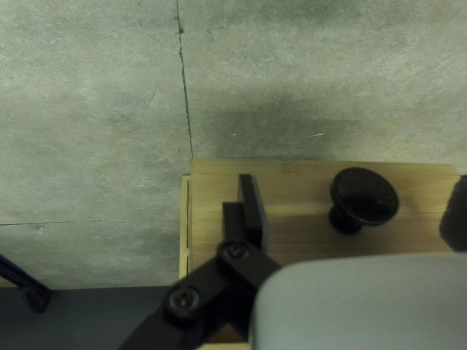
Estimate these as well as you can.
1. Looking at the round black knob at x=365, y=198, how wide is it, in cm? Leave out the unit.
2.9
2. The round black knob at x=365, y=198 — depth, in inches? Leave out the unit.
6.3
